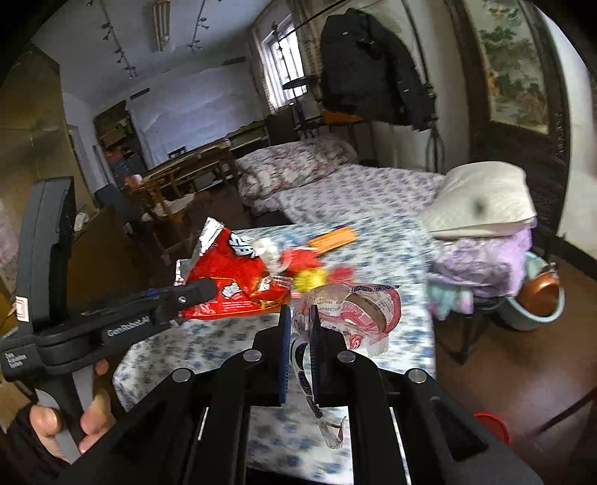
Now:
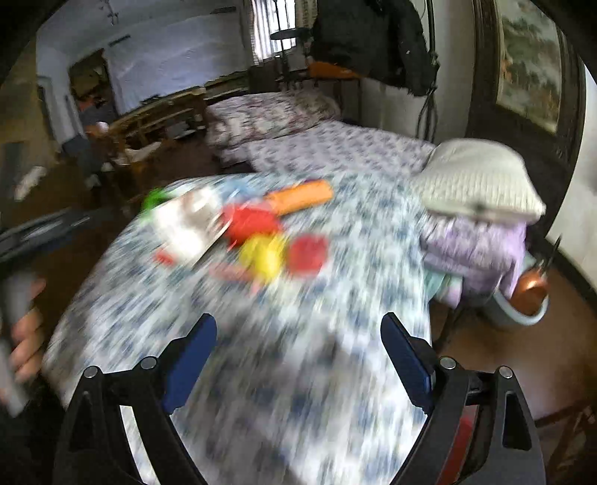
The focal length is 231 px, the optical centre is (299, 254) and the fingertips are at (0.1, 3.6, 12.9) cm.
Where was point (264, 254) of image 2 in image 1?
[312, 280]
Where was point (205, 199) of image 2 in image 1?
[264, 248]
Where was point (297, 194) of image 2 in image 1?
[331, 238]
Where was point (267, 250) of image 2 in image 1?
[314, 277]
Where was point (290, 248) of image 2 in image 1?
[328, 276]
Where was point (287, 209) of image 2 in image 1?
[325, 249]
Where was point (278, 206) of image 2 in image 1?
[319, 248]
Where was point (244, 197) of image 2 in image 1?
[296, 243]
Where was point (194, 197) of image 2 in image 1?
[256, 246]
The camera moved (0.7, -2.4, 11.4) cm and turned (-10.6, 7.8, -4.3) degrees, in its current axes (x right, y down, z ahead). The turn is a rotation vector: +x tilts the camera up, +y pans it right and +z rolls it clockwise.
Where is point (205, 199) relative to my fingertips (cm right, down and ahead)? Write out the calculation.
Same point in image 1: (264, 248)
Lens distortion: too large to triangulate
Depth ≈ 26.8 cm
Right of the camera ≈ -11.9 cm
Down from the camera ≈ -6.9 cm
From the fingertips = (right, down, depth) - fingertips = (-11.9, -6.9, 26.8) - (0.1, 3.6, 12.9) = (-12.0, -10.5, 13.9) cm
Would the fingertips close on that exact spot? no
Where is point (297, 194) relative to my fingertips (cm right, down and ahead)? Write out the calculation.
Same point in image 1: (331, 238)
Lens distortion: small
Corrected for the turn = (331, 238) rotated by (10.6, -7.8, 4.3) degrees = (303, 196)
Disparity in x = 303 - 297 = 6 px, too small to triangulate
Depth ≈ 30.0 cm
Right of the camera ≈ -0.3 cm
Down from the camera ≈ -8.0 cm
From the fingertips = (right, down, depth) - fingertips = (-0.3, -8.0, 30.0) - (0.1, 3.6, 12.9) = (-0.4, -11.6, 17.1) cm
Would the fingertips close on that exact spot? no
